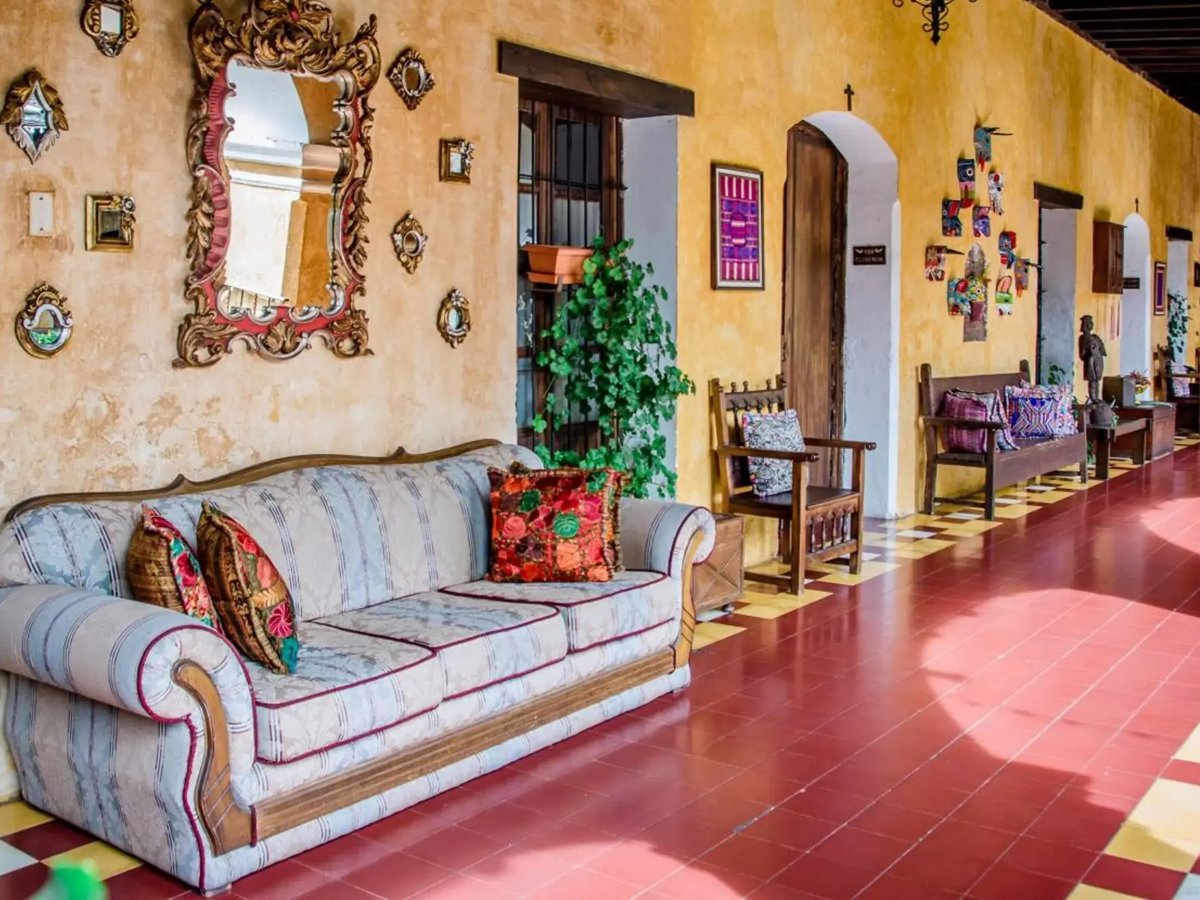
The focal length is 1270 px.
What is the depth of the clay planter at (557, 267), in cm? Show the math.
Edge pixels: (522, 249), (592, 254)
Physical size ≈ 31.1 cm
Size in pixels = √((592 − 522)² + (254 − 249)²) = 70 px
Distance from the camera = focal length × physical size ÷ size in pixels = 1270 × 31.1 ÷ 70 = 564.2 cm
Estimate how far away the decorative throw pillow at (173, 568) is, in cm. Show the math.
Edge pixels: (143, 507), (219, 630)
Physical size ≈ 39.5 cm
Size in pixels = √((219 − 143)² + (630 − 507)²) = 145 px
Distance from the camera = focal length × physical size ÷ size in pixels = 1270 × 39.5 ÷ 145 = 346.0 cm
